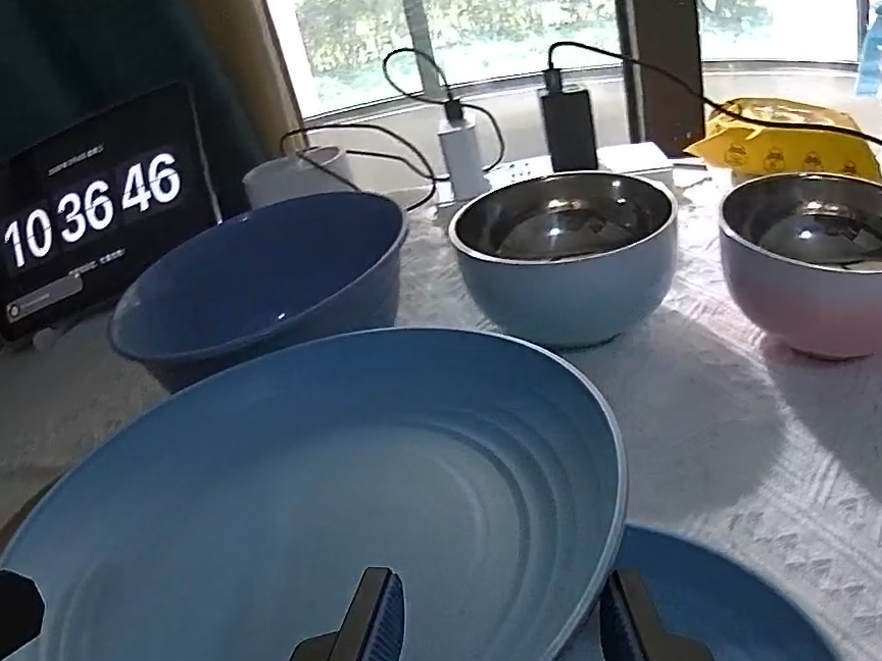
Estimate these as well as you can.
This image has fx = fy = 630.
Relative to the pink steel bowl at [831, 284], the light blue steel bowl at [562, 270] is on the left in the image.
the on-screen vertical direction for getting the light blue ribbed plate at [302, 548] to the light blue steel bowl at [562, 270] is up
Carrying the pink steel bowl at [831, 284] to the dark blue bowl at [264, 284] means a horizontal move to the left in the frame.
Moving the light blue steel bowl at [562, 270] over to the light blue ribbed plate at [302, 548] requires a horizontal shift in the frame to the left.
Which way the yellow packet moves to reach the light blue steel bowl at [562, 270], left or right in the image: left.
